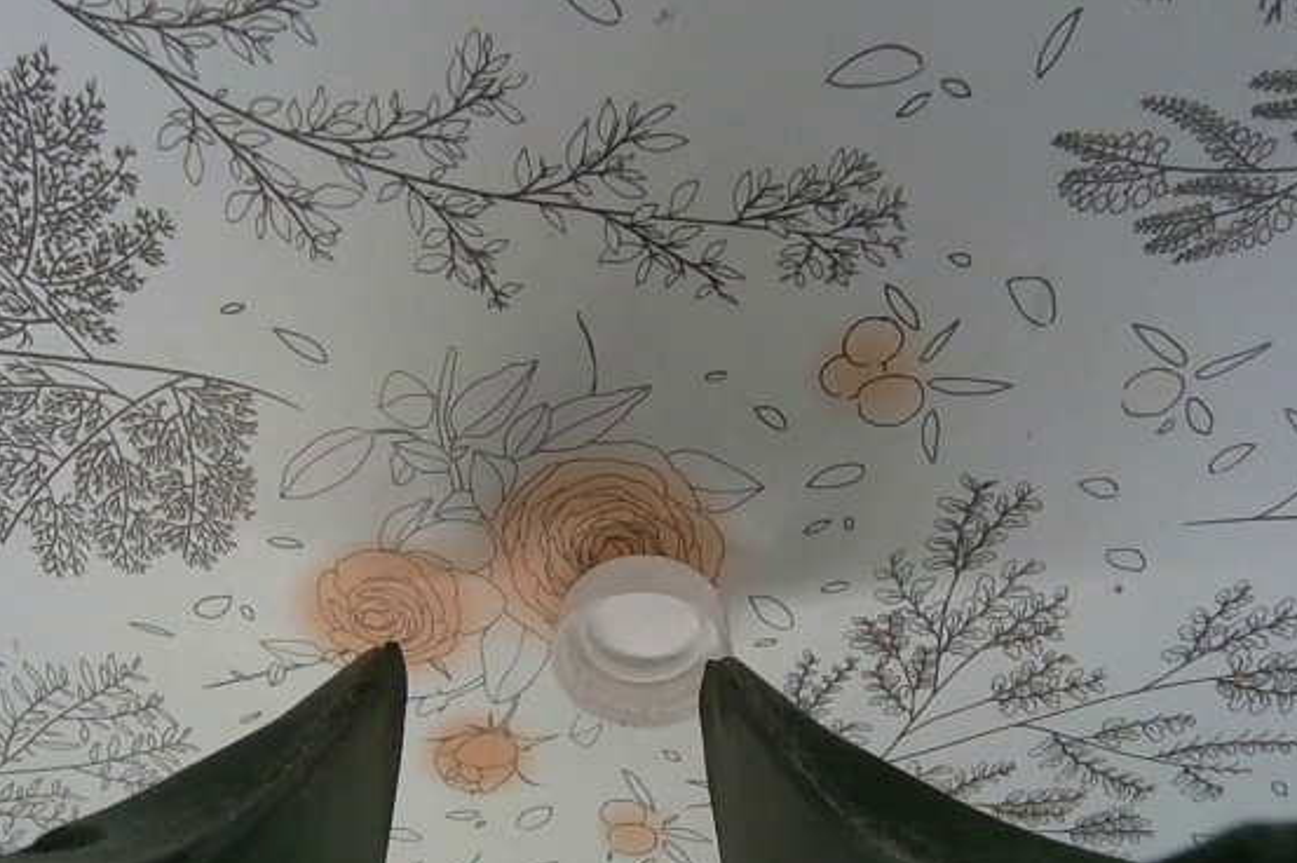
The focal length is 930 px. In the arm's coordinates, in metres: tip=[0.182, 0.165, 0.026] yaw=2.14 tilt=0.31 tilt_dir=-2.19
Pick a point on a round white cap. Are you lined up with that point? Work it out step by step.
Round white cap: at (639, 639)
Spot straight below the gripper: (562, 623)
Gap right in the picture: about 0.013 m
Gap up in the picture: about -0.004 m
Picture right, in the arm's axes = (cos(yaw), sin(yaw)) = (cos(2.14), sin(2.14)) = (-0.539, 0.842)
Picture up, in the arm's axes = (-sin(yaw), cos(yaw)) = (-0.842, -0.539)
Move = gap right * picture right + gap up * picture up = 0.013 * (-0.539, 0.842) + (-0.004) * (-0.842, -0.539) = (-0.004, 0.013) m
Goal = tip + move = (0.182, 0.165) + (-0.004, 0.013) = (0.178, 0.178) m
Length of the move = sqrt((-0.004)^2 + 0.013^2) = 0.014 m
Lined up (within 0.02 m)? 0.014 < 0.02, so yes
